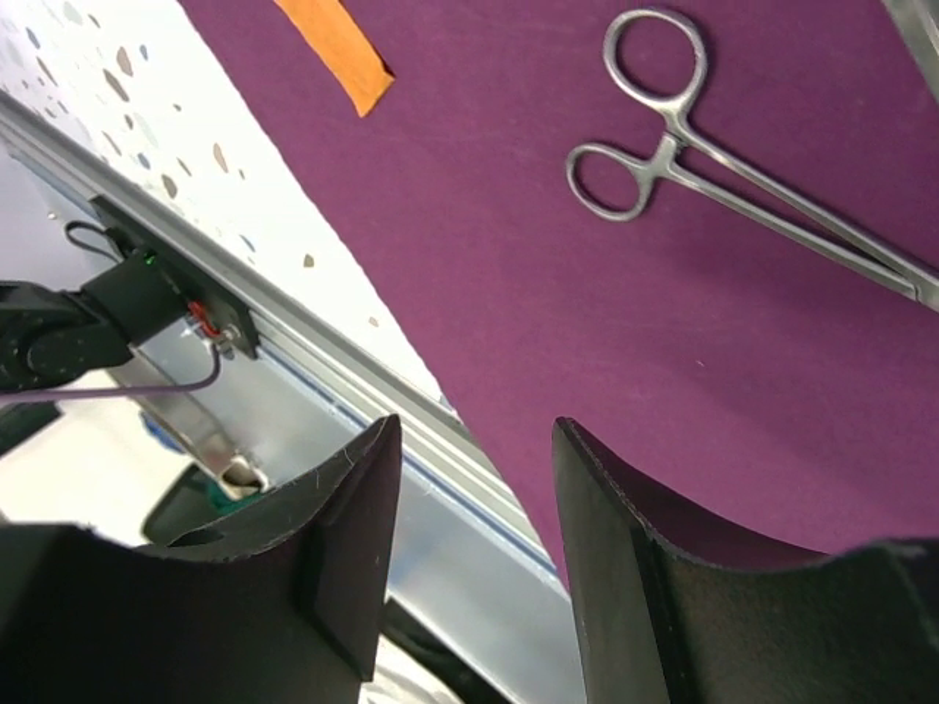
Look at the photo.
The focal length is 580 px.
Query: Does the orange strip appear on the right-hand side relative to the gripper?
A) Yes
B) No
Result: B
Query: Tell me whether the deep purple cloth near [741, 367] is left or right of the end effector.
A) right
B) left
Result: A
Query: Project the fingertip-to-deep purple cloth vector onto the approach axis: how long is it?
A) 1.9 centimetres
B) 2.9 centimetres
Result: B
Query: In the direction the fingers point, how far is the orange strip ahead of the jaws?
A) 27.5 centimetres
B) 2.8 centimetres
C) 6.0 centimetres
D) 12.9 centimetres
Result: D
